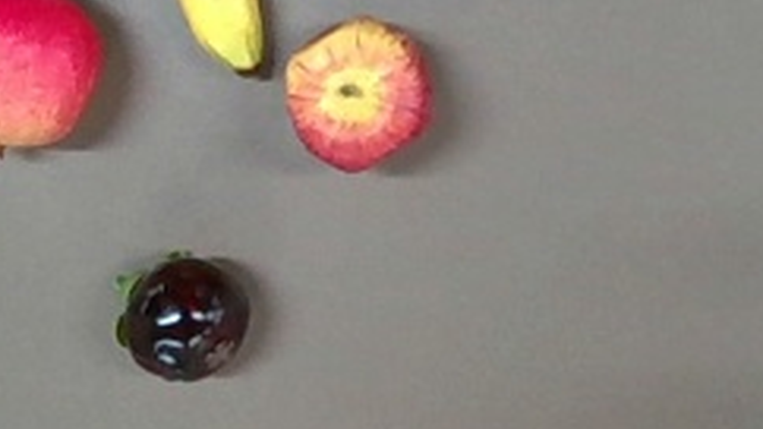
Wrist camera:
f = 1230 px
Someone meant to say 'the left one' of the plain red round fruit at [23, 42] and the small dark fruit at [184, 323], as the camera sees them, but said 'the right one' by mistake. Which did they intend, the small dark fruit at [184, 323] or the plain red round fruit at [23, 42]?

the plain red round fruit

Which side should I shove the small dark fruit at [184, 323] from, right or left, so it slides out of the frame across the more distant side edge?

left

